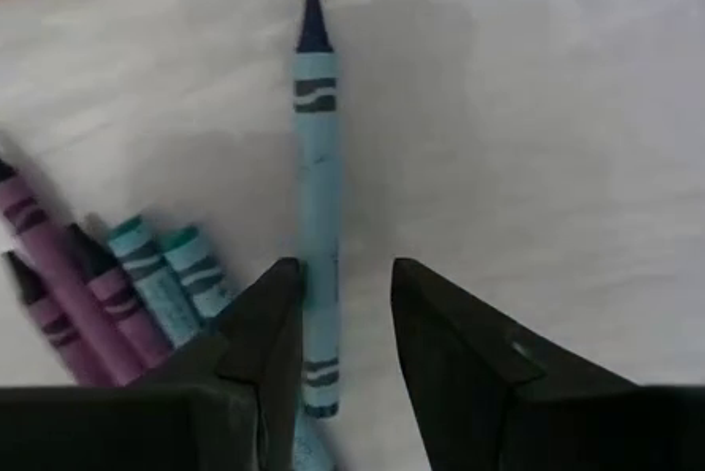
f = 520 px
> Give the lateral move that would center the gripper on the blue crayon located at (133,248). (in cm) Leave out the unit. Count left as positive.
5
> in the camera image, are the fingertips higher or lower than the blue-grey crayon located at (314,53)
lower
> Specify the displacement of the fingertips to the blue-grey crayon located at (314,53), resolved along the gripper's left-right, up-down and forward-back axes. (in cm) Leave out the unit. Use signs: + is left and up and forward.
[1, 5, 1]
